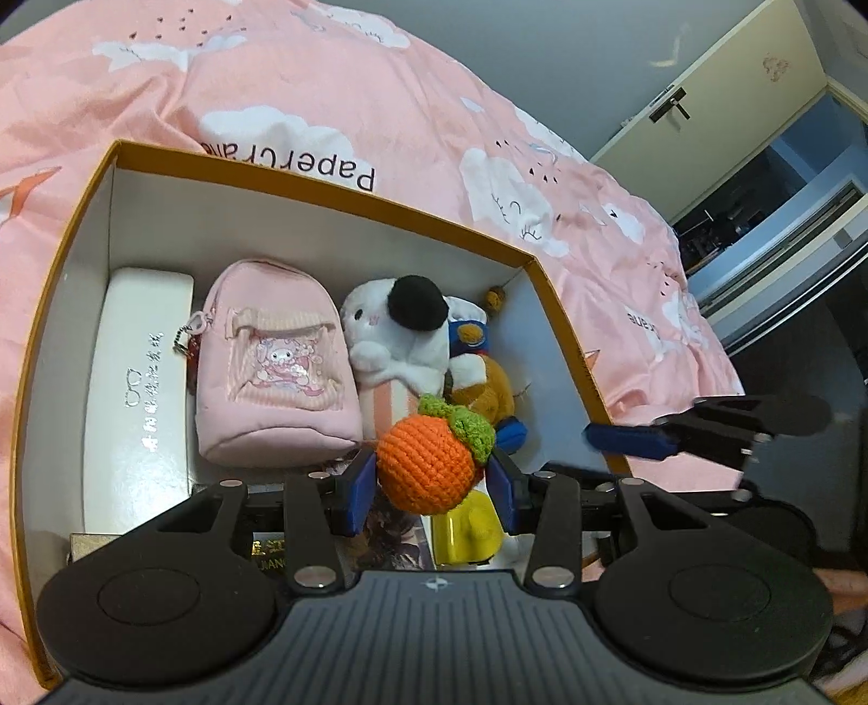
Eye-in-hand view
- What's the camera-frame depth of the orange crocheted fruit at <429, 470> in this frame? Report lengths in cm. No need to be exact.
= 13
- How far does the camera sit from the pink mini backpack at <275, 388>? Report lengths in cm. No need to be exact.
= 19
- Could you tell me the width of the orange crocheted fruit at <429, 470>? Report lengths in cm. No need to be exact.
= 3
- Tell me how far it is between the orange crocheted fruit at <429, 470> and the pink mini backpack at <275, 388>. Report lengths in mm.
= 97
